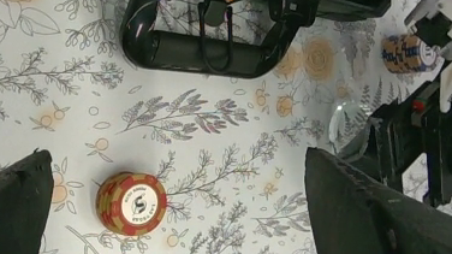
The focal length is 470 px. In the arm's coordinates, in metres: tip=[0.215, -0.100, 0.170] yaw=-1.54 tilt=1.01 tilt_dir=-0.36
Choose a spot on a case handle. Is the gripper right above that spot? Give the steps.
Case handle: pixel (206, 51)
Going straight down, the gripper lands at: (40, 138)
Error right in the image ≈ 0.106 m
Error up in the image ≈ 0.058 m
Image right, in the arm's axes = (cos(yaw), sin(yaw)) = (cos(-1.54), sin(-1.54)) = (0.031, -1.000)
Image up, in the arm's axes = (-sin(yaw), cos(yaw)) = (1.000, 0.031)
Move = error right × image right + error up × image up = 0.106 × (0.031, -1.000) + 0.058 × (1.000, 0.031) = (0.061, -0.104) m
New position = tip + move = (0.215, -0.100) + (0.061, -0.104) = (0.276, -0.204) m
Length of the move = √(0.061² + (-0.104)²) = 0.121 m
Lined up (within 0.02 m)? 0.121 ≥ 0.02, so no
